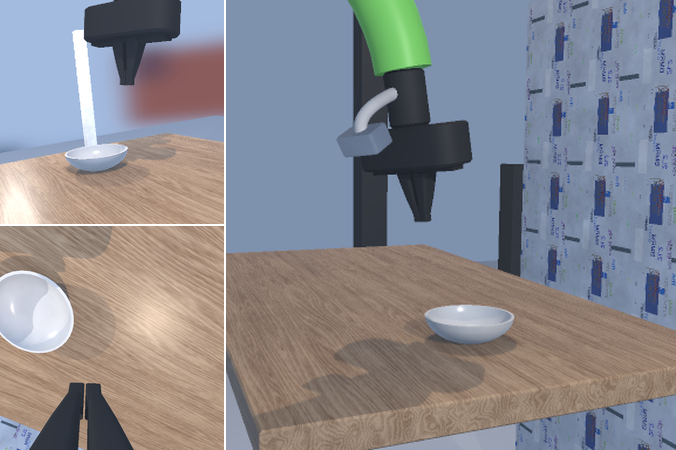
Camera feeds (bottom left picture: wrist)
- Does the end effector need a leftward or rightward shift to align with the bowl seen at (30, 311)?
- left
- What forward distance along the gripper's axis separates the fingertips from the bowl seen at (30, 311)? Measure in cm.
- around 12.7 cm
